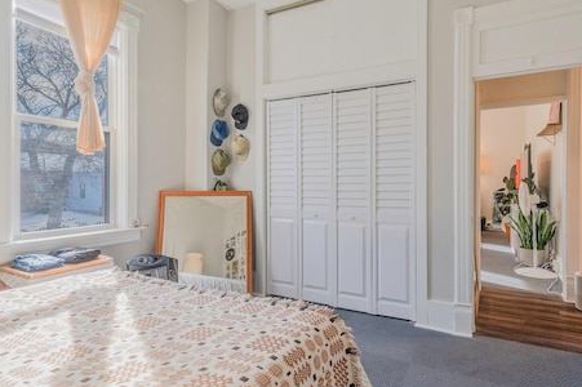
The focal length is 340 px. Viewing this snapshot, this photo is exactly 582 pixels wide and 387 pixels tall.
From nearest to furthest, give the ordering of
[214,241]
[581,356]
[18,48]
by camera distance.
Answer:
[581,356] → [18,48] → [214,241]

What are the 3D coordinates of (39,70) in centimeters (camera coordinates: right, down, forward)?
(-178, -89, 262)

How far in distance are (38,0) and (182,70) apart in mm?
1224

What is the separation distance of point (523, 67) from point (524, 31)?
0.26 m

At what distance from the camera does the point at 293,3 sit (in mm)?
3267

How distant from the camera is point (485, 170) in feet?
23.4

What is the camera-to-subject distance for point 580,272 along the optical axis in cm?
299

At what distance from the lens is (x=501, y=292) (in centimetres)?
347

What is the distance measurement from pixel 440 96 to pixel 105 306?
2.49m

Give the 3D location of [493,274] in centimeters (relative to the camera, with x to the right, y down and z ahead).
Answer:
(256, 101, 412)

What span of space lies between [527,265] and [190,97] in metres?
4.62

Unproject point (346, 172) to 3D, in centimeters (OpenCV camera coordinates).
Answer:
(51, -19, 304)

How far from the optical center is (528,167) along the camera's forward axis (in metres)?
5.49

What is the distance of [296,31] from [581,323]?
3585 mm

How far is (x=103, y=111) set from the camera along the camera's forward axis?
304cm

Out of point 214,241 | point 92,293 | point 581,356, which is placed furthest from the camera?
point 214,241

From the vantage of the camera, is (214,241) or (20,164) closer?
(20,164)

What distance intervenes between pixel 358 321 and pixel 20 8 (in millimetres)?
3357

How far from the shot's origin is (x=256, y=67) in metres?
3.49

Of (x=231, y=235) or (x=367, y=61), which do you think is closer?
(x=367, y=61)

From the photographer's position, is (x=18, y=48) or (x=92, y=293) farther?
(x=18, y=48)

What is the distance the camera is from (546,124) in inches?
168

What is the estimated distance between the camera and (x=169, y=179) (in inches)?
138
